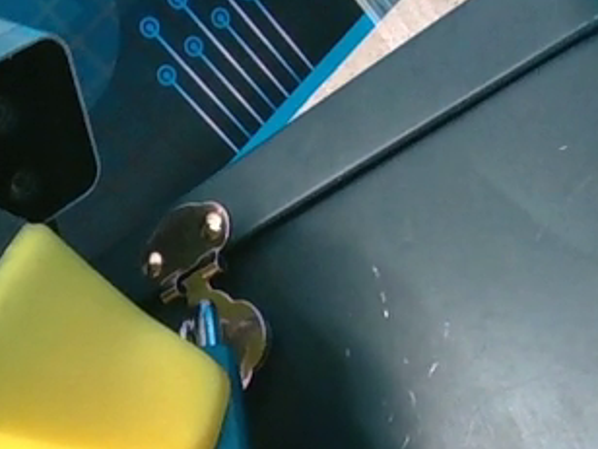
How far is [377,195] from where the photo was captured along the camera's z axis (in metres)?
0.119

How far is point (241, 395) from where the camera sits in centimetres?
10.6

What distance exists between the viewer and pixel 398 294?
0.114 metres

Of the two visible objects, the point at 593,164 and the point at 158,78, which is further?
the point at 158,78

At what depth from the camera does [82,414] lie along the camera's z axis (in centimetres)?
9.0

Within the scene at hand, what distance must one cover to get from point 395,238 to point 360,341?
16 millimetres

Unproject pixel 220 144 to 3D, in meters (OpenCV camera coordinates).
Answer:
(-0.075, -0.074, 0.723)

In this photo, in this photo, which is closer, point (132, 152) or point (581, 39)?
point (581, 39)

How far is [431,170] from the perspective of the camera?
0.376 ft

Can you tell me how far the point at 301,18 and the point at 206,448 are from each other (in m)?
0.691

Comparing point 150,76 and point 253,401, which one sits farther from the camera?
point 150,76

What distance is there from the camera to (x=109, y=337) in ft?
0.324

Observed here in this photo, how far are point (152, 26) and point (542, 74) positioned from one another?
621 mm

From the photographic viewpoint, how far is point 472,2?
0.380ft

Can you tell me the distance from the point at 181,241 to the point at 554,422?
7.5cm

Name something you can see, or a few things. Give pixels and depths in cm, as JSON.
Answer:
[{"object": "padlock", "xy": [222, 428], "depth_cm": 10.0}]

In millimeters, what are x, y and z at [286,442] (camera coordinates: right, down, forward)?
(-2, 35, 122)

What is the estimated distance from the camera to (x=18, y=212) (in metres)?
0.173
